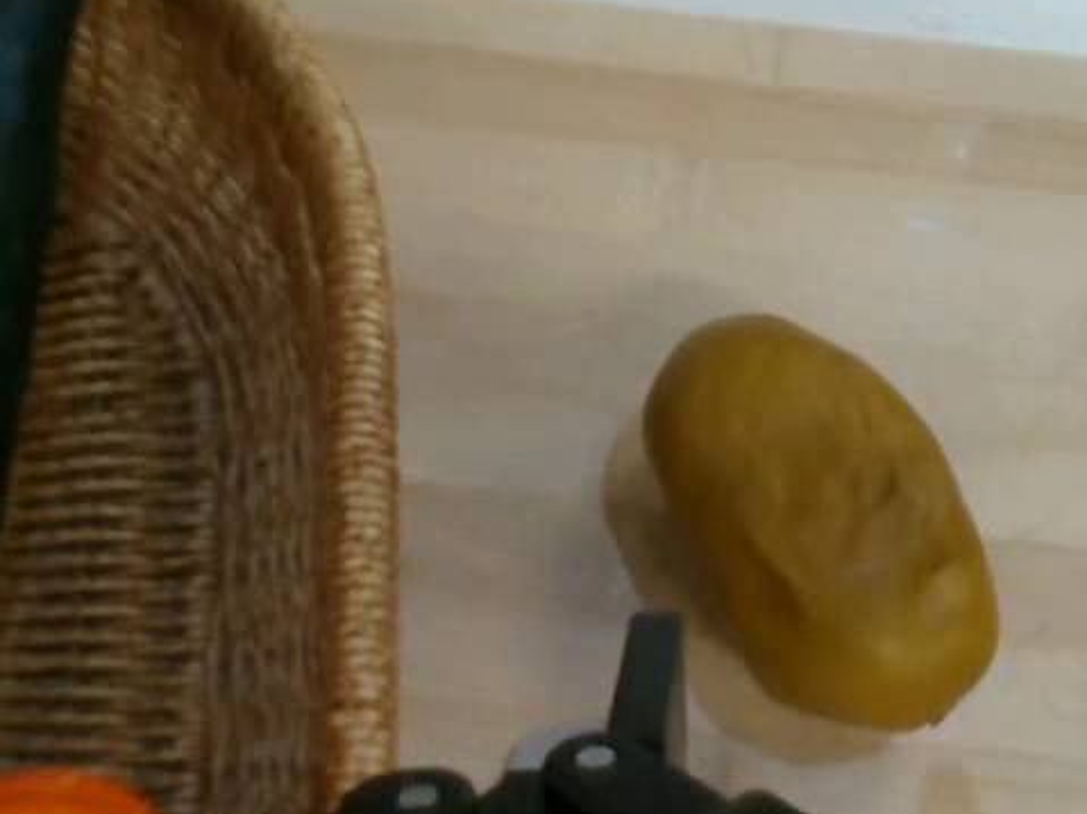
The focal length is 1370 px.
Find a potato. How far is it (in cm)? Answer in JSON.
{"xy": [818, 522], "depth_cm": 25.7}
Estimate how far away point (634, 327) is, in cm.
33.6
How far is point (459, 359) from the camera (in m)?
0.328
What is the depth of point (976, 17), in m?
0.398
